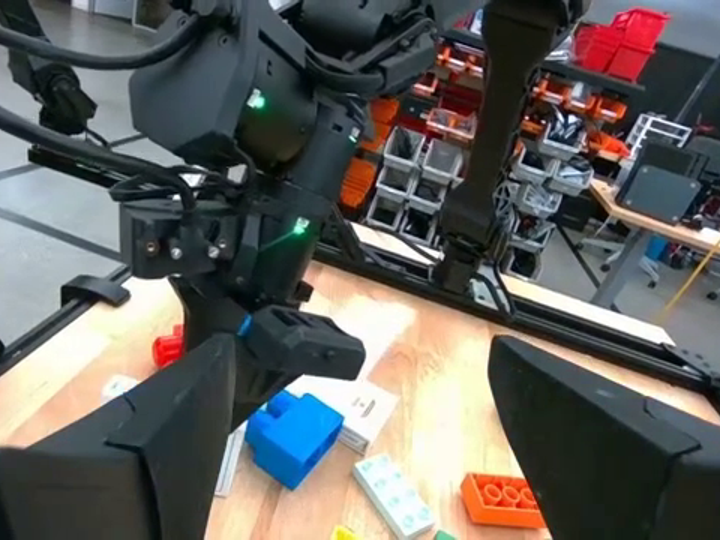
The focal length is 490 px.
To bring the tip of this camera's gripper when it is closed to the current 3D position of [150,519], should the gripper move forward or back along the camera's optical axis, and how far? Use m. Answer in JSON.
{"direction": "back", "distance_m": 0.048}

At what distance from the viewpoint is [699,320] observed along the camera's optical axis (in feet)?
11.239

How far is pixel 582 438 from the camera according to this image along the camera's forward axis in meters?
0.077

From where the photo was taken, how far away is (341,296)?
61.2cm

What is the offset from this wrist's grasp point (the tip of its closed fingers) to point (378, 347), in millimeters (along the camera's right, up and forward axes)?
(18, -66, 428)

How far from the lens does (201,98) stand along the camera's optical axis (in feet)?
0.627

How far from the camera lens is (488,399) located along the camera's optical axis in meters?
0.517

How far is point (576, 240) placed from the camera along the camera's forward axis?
4.145 m

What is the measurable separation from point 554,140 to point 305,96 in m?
2.030

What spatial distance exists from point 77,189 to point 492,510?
8.401ft

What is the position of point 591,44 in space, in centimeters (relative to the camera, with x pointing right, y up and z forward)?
(89.0, 87.3, 194.8)

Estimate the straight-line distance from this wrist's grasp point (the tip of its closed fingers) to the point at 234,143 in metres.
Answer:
0.132

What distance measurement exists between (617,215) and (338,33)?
2130 millimetres

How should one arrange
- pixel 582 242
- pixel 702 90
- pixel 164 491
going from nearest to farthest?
pixel 164 491 → pixel 582 242 → pixel 702 90

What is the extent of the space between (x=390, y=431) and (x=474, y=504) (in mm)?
90

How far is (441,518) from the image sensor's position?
36.8 centimetres

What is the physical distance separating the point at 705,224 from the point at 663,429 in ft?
8.561

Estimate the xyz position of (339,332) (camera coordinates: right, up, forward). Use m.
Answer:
(-0.011, -0.031, 0.239)

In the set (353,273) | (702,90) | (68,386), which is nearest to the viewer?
(68,386)

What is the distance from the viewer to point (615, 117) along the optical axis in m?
2.022

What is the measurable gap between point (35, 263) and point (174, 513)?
6.719 ft

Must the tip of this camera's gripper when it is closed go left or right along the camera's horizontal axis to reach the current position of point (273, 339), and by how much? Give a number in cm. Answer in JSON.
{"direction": "left", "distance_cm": 4.0}

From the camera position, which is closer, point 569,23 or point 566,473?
point 566,473

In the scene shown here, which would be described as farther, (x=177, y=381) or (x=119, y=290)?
(x=119, y=290)

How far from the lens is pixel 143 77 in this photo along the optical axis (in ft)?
0.679

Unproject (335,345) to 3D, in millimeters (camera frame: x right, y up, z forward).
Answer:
(-12, -35, 226)

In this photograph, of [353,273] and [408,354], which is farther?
[353,273]
